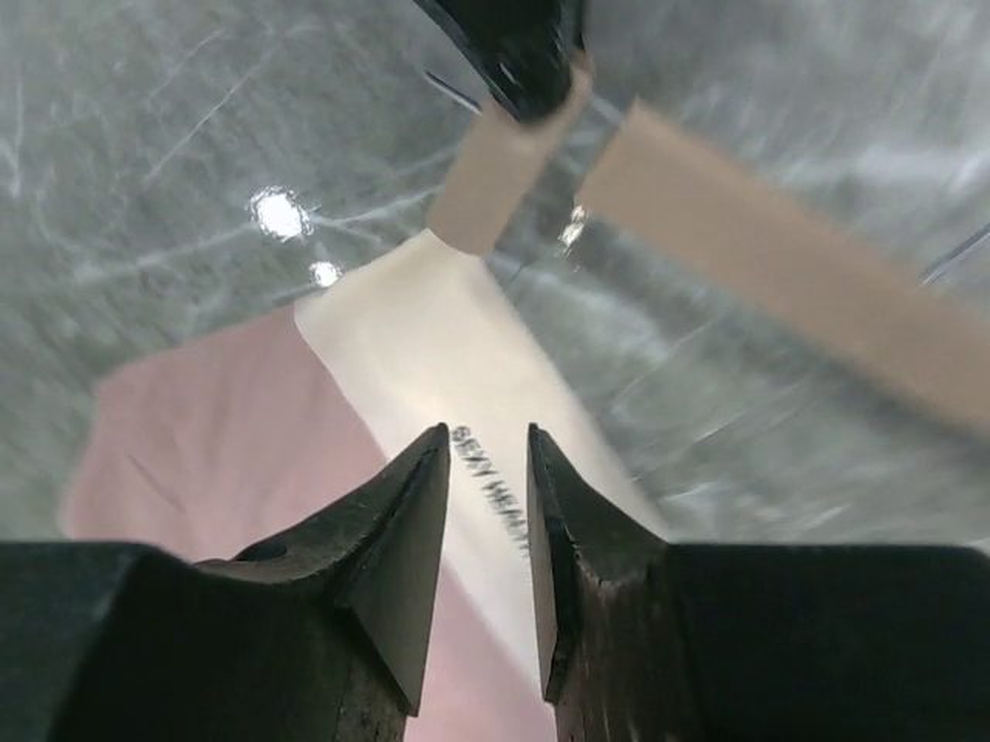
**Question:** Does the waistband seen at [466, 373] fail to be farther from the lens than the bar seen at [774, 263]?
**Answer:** No

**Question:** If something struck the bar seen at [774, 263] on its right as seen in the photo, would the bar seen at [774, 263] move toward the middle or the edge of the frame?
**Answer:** The middle

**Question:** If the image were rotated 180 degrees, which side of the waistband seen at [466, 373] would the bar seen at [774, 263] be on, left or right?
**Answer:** Left

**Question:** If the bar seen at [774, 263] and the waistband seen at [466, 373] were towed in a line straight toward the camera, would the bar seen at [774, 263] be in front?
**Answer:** Yes

